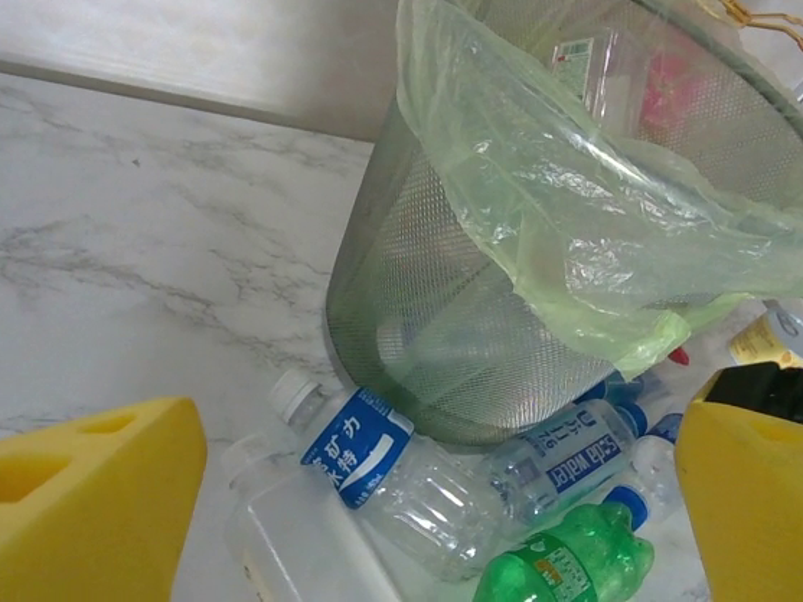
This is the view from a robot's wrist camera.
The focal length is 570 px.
- If this photo were flipped top-to-bottom, on which side would the green bottle @ (586, 559) appear, right or left?
- right
- Copying the photo's arrangement of the green bottle @ (586, 559) and the white-capped bottle @ (389, 473) onto a shelf, which side would the green bottle @ (586, 559) occupy, right or left?
- right
